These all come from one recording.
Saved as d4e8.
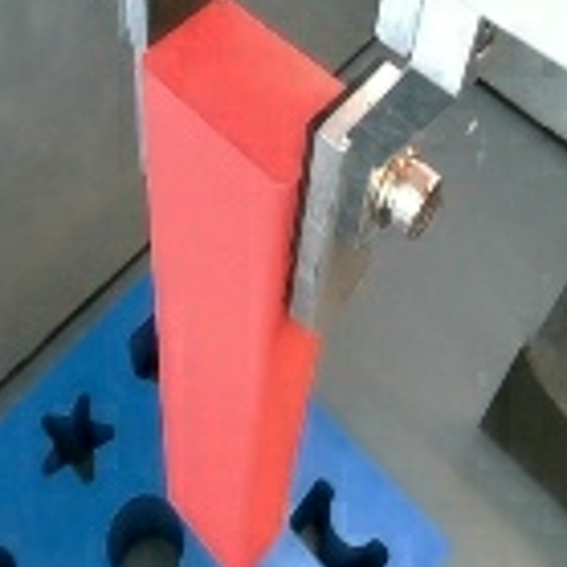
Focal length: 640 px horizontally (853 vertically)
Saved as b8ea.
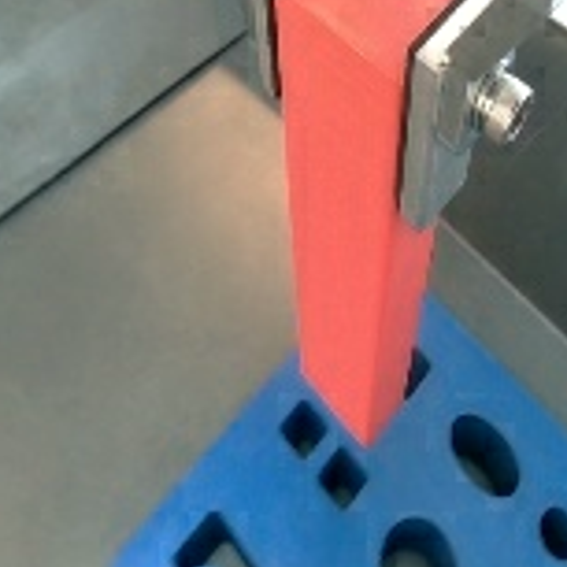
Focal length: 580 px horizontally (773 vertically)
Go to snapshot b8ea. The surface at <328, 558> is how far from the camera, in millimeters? 328 mm
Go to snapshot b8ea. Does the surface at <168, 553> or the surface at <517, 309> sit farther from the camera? the surface at <517, 309>
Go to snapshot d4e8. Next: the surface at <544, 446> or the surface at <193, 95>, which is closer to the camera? the surface at <193, 95>
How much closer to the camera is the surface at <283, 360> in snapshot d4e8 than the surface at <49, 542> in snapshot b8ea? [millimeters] 231 mm
